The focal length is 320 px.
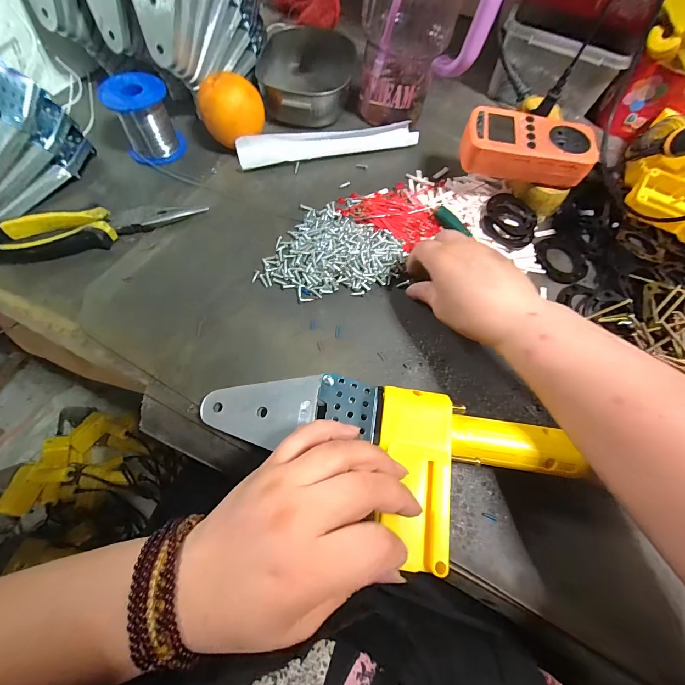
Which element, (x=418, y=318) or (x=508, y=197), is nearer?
(x=418, y=318)

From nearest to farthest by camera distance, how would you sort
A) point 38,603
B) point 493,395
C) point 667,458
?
1. point 667,458
2. point 38,603
3. point 493,395

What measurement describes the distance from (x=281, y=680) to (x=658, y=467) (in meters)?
0.215

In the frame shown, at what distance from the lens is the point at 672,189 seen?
0.359 metres

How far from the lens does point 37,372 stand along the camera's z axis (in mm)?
1008

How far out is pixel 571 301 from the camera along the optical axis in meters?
0.335

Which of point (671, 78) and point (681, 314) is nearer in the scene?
point (681, 314)

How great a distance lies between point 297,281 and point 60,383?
3.613 feet

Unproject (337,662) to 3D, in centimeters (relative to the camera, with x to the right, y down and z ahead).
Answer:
(-0.3, 17.1, 17.2)

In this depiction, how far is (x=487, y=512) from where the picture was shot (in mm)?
250

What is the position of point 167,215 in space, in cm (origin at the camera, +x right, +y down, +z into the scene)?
(-18.7, -13.5, 34.3)

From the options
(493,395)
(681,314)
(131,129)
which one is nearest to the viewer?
(493,395)

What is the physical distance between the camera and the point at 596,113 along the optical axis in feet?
1.548

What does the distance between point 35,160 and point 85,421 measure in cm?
80.0

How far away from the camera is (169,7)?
314mm

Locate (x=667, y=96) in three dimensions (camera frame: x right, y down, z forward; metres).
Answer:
(0.426, -0.322, 0.422)

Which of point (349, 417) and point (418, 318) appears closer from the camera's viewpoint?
point (349, 417)

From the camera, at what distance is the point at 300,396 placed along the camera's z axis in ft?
0.828

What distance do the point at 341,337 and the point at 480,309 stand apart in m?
0.125

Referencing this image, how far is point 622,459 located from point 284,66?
60.0cm

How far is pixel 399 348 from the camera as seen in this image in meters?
0.303

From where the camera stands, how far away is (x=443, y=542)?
0.634 ft

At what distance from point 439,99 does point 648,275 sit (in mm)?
359
